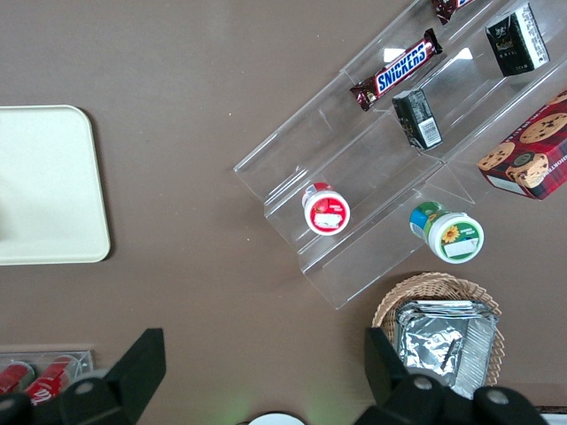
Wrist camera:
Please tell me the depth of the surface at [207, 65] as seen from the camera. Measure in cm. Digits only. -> 52.1
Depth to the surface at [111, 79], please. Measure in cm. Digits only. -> 52.3
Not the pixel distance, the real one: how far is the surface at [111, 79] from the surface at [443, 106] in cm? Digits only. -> 50.2
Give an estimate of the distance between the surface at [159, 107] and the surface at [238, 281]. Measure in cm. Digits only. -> 31.1
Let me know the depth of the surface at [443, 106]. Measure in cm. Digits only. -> 54.3
